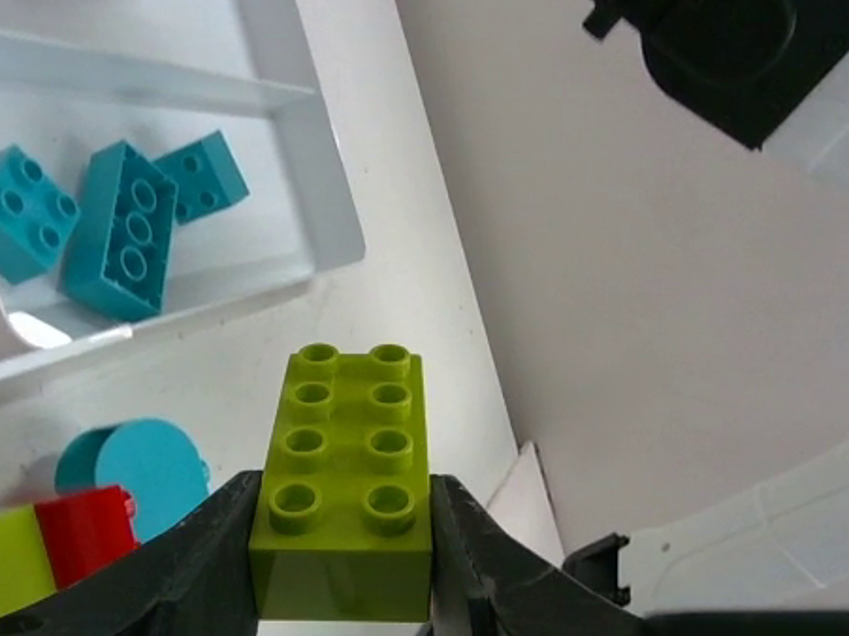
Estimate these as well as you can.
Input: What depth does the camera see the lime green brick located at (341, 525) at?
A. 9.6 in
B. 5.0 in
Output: B.
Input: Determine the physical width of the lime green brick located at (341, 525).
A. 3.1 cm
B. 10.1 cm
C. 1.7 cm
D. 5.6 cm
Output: A.
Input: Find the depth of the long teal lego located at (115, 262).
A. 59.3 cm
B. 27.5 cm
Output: B.
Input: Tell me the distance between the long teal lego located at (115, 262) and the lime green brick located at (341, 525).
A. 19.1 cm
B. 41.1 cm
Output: A.
